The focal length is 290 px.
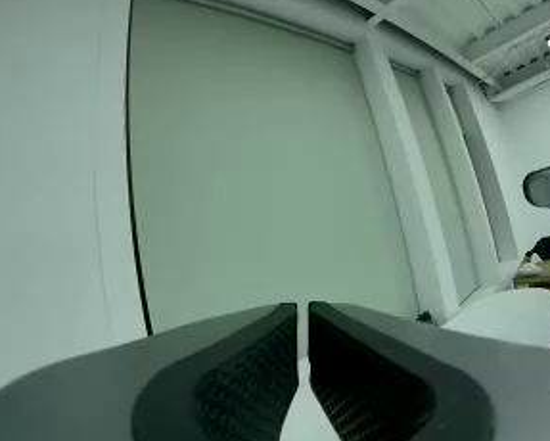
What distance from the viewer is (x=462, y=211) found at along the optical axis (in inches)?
87.59

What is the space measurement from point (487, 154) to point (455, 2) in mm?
1617

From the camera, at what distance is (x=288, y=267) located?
4.019 feet

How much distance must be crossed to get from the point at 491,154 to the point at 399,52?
1614 mm

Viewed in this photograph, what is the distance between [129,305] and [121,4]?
100.5 centimetres

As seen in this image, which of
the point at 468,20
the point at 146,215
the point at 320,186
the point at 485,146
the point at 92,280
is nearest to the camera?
the point at 92,280

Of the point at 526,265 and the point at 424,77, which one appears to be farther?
the point at 424,77

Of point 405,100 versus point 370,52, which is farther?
point 405,100

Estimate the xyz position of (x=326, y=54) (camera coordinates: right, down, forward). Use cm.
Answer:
(31.7, -104.2, 160.7)

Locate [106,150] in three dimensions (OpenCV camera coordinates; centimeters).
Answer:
(-49.0, -18.7, 76.5)

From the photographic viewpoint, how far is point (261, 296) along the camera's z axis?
1.140m

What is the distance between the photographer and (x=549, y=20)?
5.423ft

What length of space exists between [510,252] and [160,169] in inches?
130.65

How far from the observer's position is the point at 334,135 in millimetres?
1515

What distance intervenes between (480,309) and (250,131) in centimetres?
182.2

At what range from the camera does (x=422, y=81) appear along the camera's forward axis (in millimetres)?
2287

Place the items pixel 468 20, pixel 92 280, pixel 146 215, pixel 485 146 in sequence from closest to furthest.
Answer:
pixel 92 280, pixel 146 215, pixel 468 20, pixel 485 146

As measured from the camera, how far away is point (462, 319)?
1.574 meters

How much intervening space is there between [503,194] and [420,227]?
177.3 cm

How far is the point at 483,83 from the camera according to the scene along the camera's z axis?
10.349 ft

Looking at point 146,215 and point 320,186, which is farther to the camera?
point 320,186

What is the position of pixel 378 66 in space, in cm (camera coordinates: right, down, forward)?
(68.8, -102.3, 167.3)

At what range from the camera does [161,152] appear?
1003 millimetres
